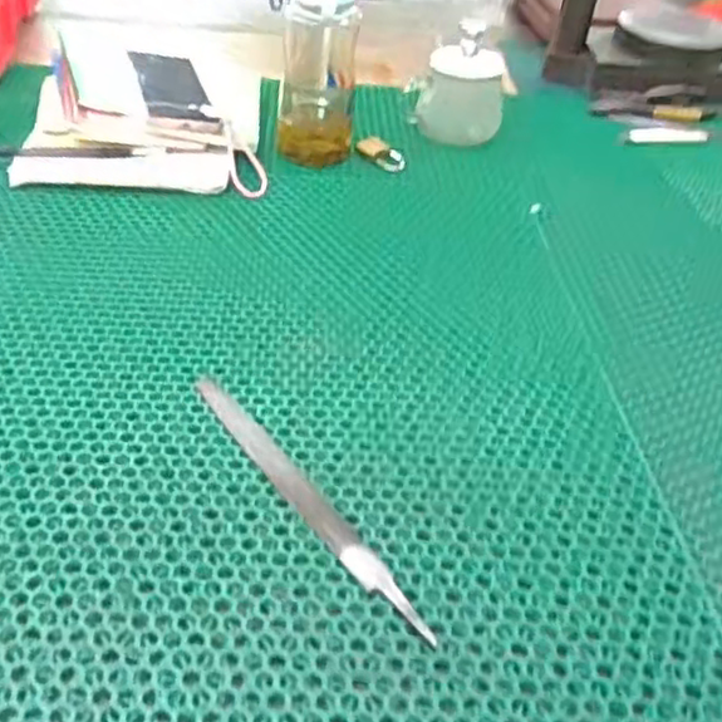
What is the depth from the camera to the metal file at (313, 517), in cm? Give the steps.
Edge pixels: (198, 380), (436, 647)
Physical span parallel to the image plane ≈ 21.9 cm
Span in pixels = sqrt((436 - 198)^2 + (647 - 380)^2) = 358 px
Focal length ≈ 810 px
Distance from the camera = focal length * physical span / span in pixels = 810 * 21.9 / 358 = 49.6 cm
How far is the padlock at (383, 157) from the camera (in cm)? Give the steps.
Edge pixels: (358, 140), (404, 169)
Physical span parallel to the image plane ≈ 5.8 cm
Span in pixels = sqrt((404 - 358)^2 + (169 - 140)^2) = 54 px
Distance from the camera = focal length * physical span / span in pixels = 810 * 5.8 / 54 = 87.0 cm
